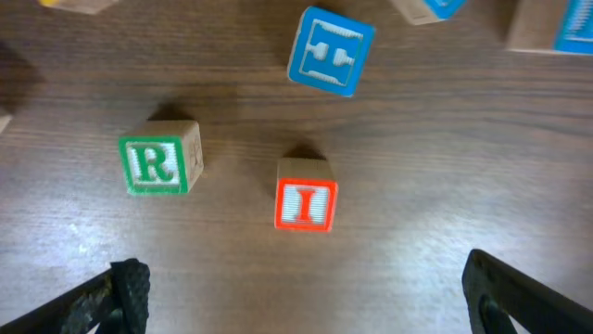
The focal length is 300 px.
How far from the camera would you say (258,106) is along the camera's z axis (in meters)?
0.17

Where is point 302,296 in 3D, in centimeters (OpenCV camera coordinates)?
(0.4, 9.3, 21.8)

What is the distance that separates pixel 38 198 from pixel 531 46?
282 millimetres

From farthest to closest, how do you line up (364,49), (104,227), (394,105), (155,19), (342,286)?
1. (342,286)
2. (104,227)
3. (394,105)
4. (155,19)
5. (364,49)

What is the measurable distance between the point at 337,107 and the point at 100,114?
0.13m

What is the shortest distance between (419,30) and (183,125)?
0.13m

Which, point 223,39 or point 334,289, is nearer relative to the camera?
point 223,39

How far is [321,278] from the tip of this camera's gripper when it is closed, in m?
0.13

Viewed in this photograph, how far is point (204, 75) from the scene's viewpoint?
15.8 centimetres

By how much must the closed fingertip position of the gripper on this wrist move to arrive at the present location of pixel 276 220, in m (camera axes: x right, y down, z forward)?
(-0.010, -0.006, 0.061)

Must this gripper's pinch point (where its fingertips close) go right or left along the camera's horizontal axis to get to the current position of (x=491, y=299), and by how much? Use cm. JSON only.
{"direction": "right", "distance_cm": 5.2}

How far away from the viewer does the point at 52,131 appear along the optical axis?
0.545 feet

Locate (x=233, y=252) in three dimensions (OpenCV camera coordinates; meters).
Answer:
(-0.043, 0.057, 0.201)

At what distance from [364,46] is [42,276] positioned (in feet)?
0.82

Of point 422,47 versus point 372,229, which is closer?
point 422,47

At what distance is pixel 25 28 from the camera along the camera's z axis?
14.7 centimetres

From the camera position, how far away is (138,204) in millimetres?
185

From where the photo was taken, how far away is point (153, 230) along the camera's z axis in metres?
0.19

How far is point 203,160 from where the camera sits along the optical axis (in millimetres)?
176

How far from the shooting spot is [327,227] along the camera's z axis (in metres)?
0.16

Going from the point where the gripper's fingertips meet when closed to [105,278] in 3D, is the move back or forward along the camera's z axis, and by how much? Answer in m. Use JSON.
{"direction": "back", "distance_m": 0.017}

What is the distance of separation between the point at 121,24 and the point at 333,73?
0.355ft

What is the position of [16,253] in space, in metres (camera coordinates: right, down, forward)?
(-0.184, 0.057, 0.196)

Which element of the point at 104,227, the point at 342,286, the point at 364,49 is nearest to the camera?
the point at 364,49

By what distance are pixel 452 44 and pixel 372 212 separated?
0.347ft

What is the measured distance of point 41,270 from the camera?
0.20 metres

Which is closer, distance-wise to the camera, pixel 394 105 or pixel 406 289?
pixel 394 105
